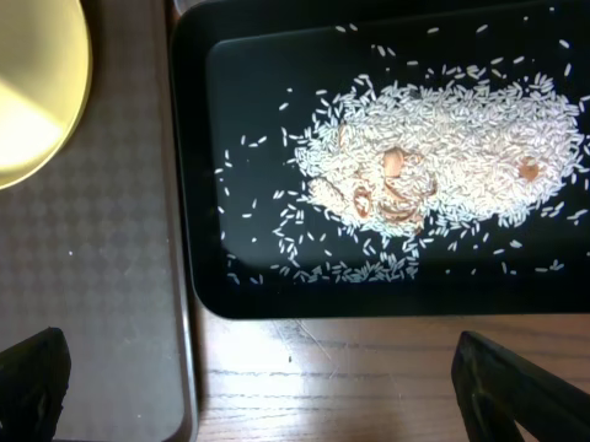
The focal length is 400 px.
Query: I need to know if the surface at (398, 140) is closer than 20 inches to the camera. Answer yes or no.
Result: yes
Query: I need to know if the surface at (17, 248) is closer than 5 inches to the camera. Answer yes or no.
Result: no
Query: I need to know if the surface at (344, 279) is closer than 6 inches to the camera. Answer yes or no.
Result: no
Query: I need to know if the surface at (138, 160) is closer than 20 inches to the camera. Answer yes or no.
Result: yes
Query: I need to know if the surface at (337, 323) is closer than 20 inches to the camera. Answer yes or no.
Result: yes
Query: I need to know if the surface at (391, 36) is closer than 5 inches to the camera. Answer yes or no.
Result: no
